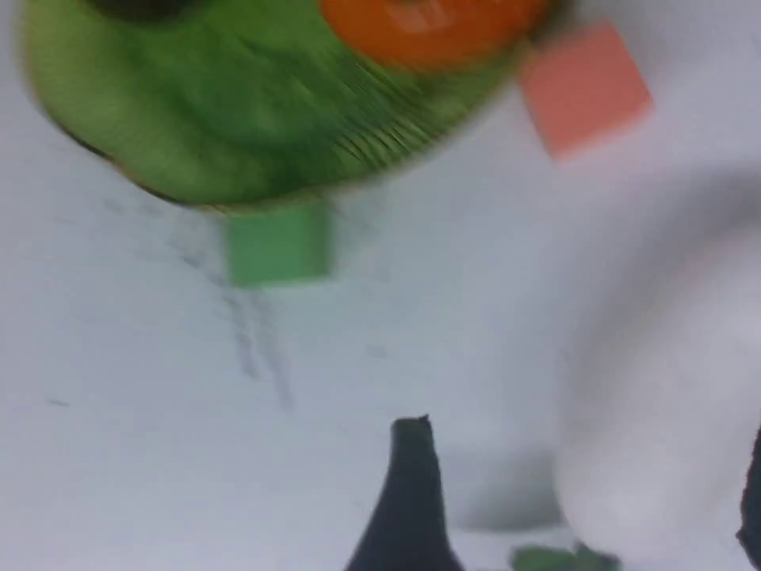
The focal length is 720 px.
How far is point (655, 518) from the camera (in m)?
0.230
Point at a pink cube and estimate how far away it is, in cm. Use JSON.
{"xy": [585, 88], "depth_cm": 25.2}
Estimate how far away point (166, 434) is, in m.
0.345
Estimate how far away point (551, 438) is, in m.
0.289
